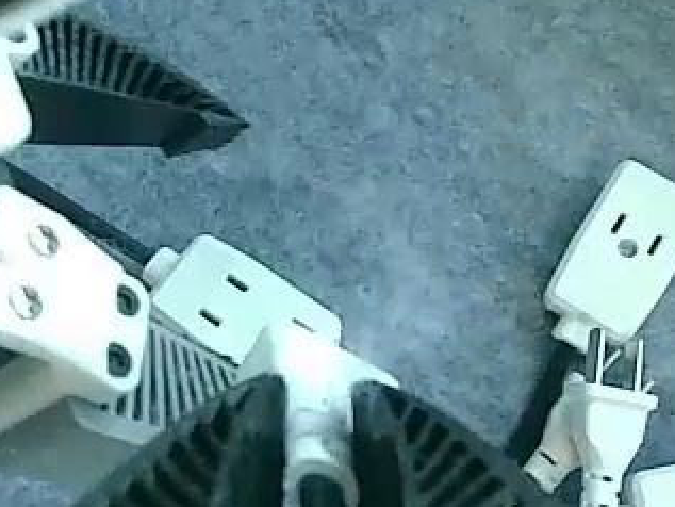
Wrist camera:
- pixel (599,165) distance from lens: 11.9 inches.
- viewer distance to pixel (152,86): 7.3 inches.
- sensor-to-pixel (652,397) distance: 10.0 inches.
